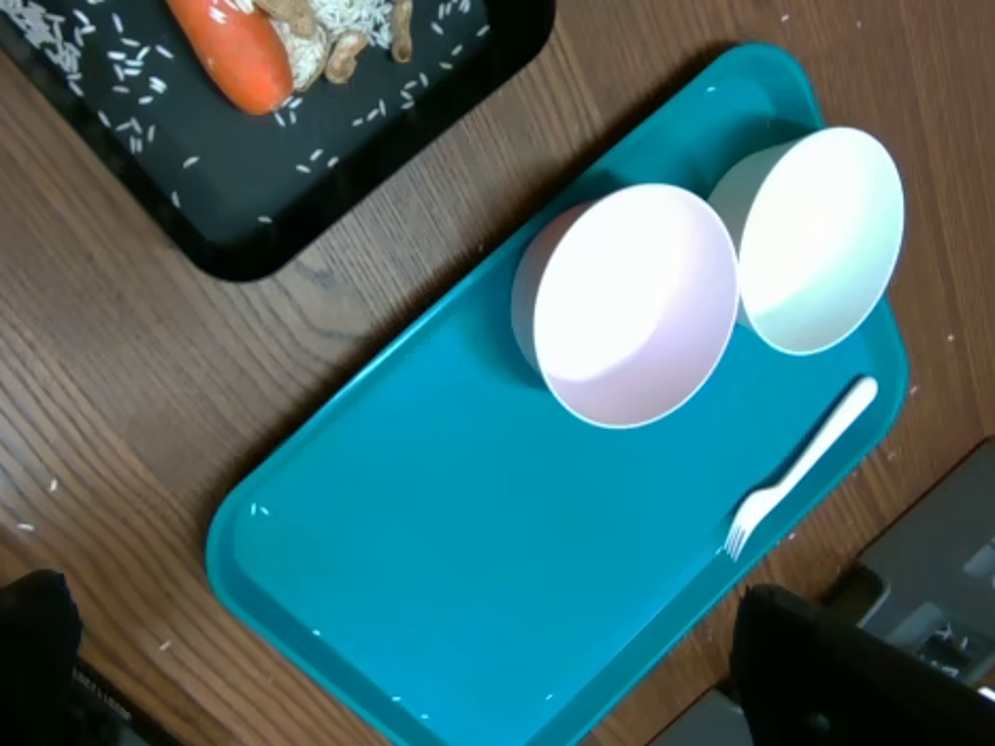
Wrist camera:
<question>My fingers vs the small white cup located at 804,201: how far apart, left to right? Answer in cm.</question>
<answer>right by 22.5 centimeters</answer>
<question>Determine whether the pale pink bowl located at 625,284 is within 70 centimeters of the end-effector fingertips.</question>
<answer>yes</answer>
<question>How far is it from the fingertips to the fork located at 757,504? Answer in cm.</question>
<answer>44.5 centimeters</answer>
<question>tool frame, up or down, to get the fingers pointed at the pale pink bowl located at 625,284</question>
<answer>down</answer>
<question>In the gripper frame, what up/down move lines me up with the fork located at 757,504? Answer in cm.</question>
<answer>down by 21.8 centimeters</answer>
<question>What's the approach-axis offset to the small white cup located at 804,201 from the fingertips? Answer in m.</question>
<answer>0.319 meters</answer>
